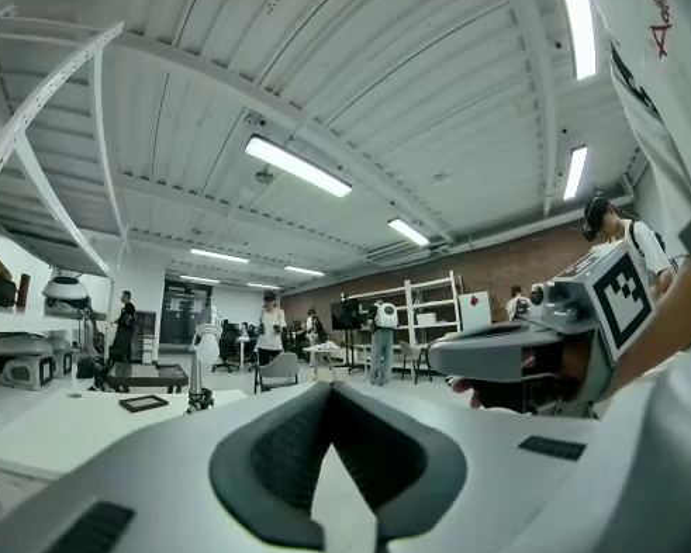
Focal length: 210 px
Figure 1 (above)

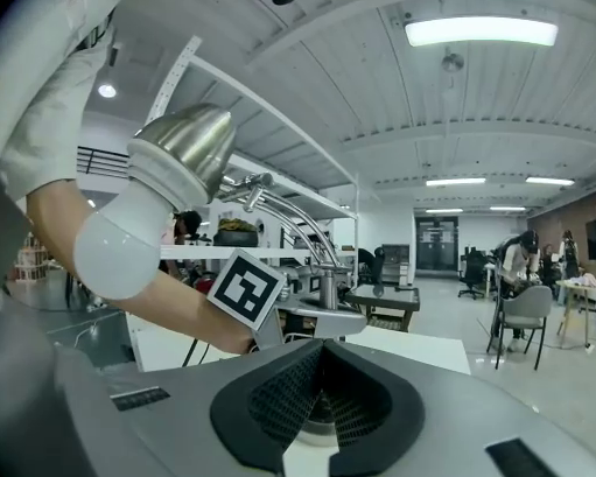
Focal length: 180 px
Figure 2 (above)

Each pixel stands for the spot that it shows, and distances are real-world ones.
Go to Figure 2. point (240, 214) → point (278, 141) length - 4.02 m
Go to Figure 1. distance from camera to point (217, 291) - 5.14 m
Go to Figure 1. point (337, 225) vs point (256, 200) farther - point (337, 225)
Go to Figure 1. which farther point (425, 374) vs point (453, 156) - point (425, 374)
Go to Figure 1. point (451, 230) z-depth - 4.17 m
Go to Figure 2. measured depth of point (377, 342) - 0.44 m
